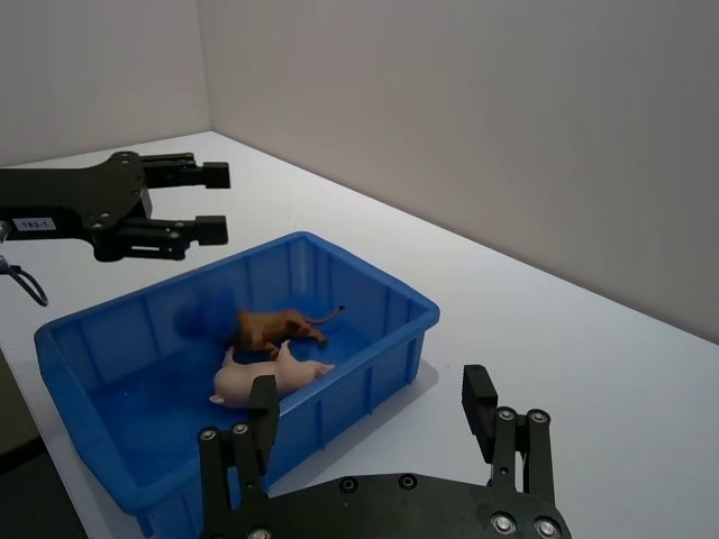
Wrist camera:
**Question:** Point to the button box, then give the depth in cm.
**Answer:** Button box not visible

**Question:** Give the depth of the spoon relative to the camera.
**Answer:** No spoon in this image

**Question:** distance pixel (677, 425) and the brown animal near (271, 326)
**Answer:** 33.5 centimetres

